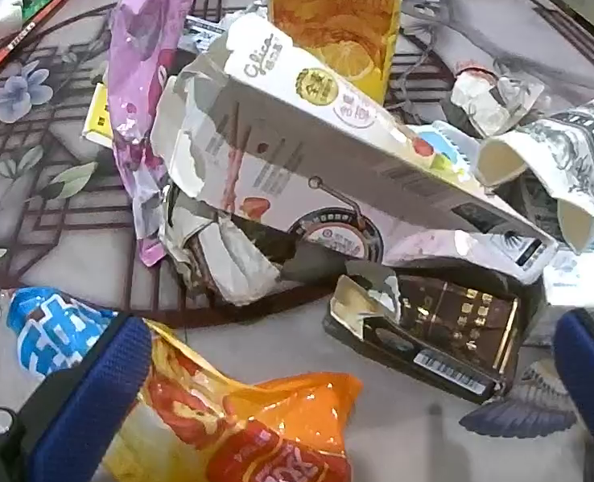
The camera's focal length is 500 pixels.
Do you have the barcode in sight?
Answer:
Yep
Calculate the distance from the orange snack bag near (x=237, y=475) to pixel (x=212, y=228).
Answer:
0.10 m
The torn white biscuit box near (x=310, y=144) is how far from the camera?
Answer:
0.17 m
